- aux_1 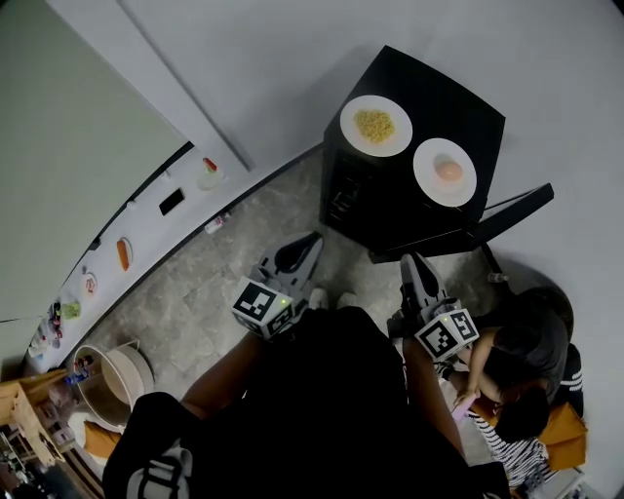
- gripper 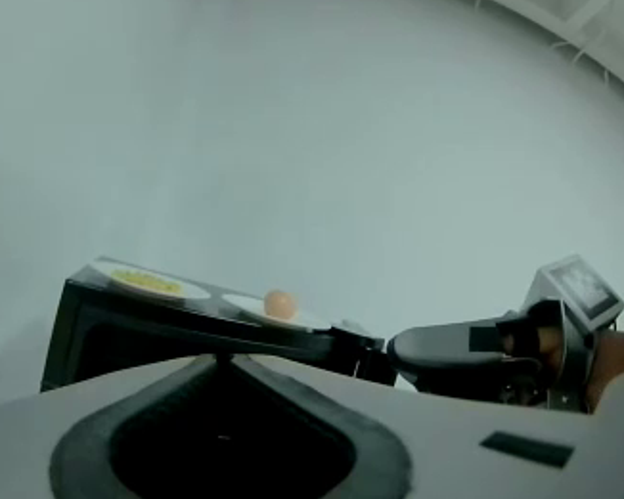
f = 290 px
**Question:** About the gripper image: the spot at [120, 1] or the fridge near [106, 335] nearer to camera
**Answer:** the fridge near [106, 335]

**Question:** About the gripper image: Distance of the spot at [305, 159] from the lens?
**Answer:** roughly 105.1 cm

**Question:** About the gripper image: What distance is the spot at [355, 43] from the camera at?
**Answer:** roughly 113.3 cm

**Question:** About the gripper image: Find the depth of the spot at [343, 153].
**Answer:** roughly 108.2 cm

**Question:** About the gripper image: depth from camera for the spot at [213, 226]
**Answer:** roughly 97.2 cm

